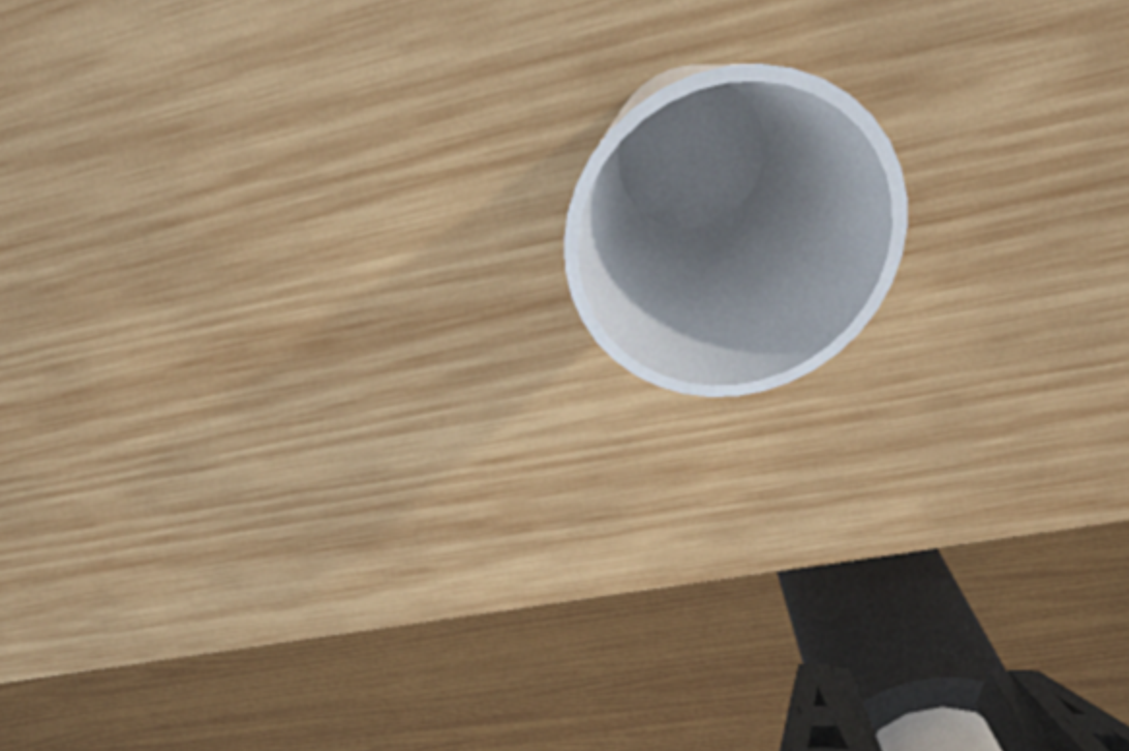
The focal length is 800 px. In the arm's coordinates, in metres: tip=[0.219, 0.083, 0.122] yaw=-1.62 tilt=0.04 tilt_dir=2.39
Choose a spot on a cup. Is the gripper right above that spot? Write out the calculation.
Cup: at (734, 227)
Going straight down, the gripper lands at: (708, 205)
Error right in the picture: about 0.007 m
Error up in the picture: about -0.004 m
Picture right, in the arm's axes = (cos(yaw), sin(yaw)) = (cos(-1.62), sin(-1.62)) = (-0.049, -0.999)
Picture up, in the arm's axes = (-sin(yaw), cos(yaw)) = (0.999, -0.049)
Move = error right * picture right + error up * picture up = 0.007 * (-0.049, -0.999) + (-0.004) * (0.999, -0.049) = (-0.004, -0.007) m
New position = tip + move = (0.219, 0.083) + (-0.004, -0.007) = (0.215, 0.076) m
Distance to move = sqrt((-0.004)^2 + (-0.007)^2) = 0.008 m
Lined up (within 0.02 m)? 0.008 < 0.02, so yes
